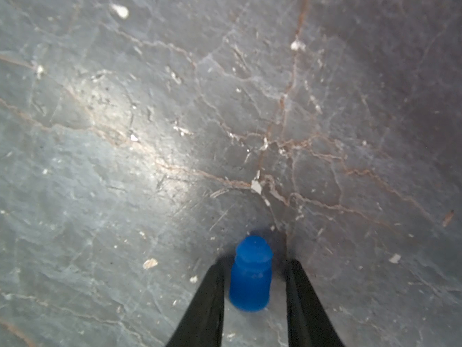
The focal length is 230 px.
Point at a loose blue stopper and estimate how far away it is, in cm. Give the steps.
Position in the image: (250, 280)
Edges: (231, 271), (272, 274)
Span in the image = √((272 − 231)² + (274 − 271)²) = 41 px
Physical span ≈ 1.6 cm
Distance from the camera = focal length × physical span ÷ span in the image = 230 × 1.6 ÷ 41 = 9.0 cm
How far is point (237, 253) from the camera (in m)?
0.092
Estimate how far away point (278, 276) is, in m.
0.099
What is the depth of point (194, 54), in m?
0.078
